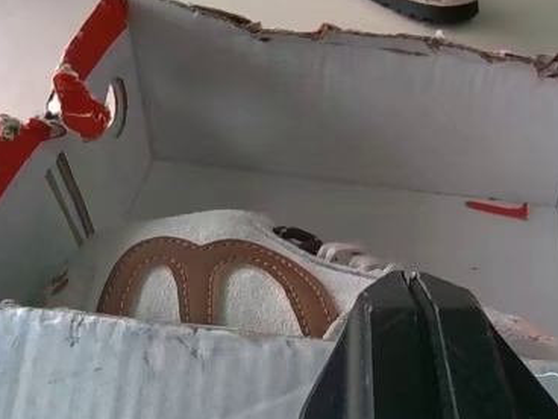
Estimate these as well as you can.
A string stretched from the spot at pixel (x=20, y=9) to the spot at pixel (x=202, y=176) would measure 19 cm.
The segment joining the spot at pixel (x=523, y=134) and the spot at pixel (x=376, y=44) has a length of 6 cm.
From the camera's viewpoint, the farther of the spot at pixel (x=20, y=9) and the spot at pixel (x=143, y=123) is the spot at pixel (x=20, y=9).
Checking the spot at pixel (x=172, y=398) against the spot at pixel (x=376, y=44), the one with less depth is the spot at pixel (x=172, y=398).
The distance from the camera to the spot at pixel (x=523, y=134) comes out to 22 cm.
